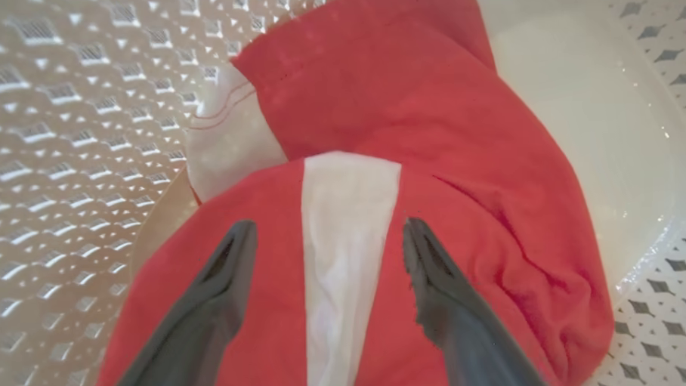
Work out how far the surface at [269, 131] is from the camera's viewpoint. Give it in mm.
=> Around 148mm
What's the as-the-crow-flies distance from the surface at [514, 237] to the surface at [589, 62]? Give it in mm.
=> Around 86mm
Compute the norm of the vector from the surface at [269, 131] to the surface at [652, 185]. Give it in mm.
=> Around 172mm
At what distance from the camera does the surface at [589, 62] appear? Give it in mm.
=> Around 158mm
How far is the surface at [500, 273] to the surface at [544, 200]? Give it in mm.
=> Around 34mm
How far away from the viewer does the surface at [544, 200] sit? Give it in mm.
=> Around 144mm
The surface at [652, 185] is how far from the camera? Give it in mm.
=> Around 163mm
